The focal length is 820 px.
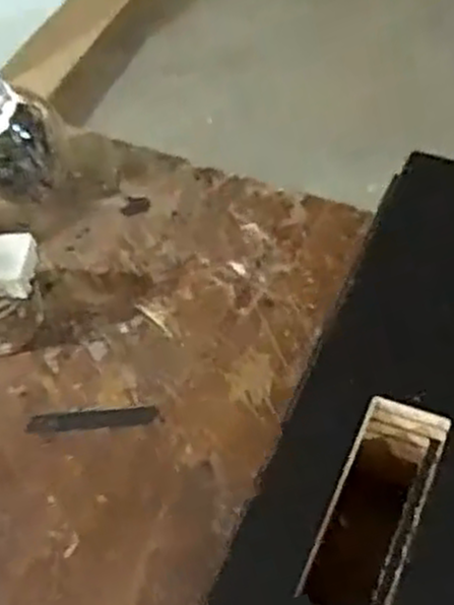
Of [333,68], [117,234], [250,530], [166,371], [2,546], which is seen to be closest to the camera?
[250,530]

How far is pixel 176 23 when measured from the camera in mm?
2295

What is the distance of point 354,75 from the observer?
244.4cm

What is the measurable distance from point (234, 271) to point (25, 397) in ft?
0.66

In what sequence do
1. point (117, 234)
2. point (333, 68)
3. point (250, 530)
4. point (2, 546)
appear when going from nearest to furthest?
point (250, 530)
point (2, 546)
point (117, 234)
point (333, 68)

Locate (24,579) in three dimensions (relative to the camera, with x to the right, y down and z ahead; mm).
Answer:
(-138, 188, 543)

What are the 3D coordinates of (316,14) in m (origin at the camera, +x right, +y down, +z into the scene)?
(0.254, -0.796, 2.403)

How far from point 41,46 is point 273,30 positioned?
68.0 cm

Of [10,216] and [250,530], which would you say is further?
[10,216]

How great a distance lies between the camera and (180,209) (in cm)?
75.3

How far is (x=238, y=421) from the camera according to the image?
60.9cm

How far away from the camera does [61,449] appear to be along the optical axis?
0.60 meters

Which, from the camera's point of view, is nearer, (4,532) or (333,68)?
(4,532)

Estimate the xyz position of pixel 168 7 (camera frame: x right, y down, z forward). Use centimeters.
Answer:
(-15.1, -76.4, 227.7)

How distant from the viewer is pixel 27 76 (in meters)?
1.99

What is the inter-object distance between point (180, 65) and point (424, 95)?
71.5cm

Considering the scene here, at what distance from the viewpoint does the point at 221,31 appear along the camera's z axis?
2.35 m

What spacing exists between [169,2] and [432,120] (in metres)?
0.82

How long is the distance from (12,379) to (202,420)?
0.15m

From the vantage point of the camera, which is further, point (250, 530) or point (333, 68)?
point (333, 68)

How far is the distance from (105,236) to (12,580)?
316mm

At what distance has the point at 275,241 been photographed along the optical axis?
28.23 inches

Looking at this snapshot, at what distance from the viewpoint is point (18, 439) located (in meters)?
0.61
